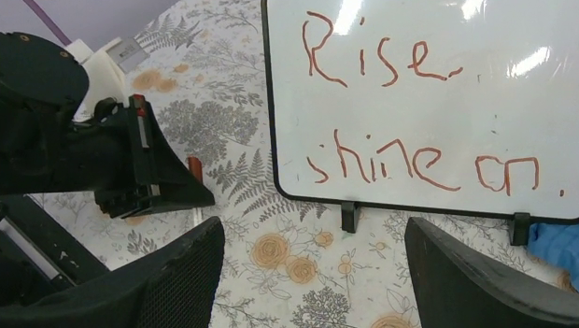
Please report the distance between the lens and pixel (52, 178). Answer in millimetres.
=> 308mm
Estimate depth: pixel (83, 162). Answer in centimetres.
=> 32.1cm
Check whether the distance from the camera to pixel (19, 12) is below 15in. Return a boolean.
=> False
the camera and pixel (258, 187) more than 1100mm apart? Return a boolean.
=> False
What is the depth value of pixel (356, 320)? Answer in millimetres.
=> 358mm
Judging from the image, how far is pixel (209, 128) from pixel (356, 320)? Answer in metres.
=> 0.311m
